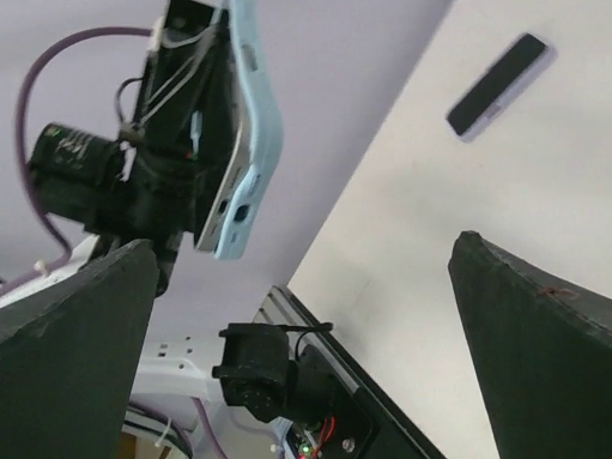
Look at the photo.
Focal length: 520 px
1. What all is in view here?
A robot arm with black joints and cables, a light blue and white piece on it, a small dark-topped block, part of a second arm, and two dark gripper fingers at the edges.
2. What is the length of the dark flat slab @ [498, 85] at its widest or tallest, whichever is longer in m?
0.144
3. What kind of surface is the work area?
It's a plain, off-white flat surface, like a tabletop.
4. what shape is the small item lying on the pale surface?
A long, thin rectangular block
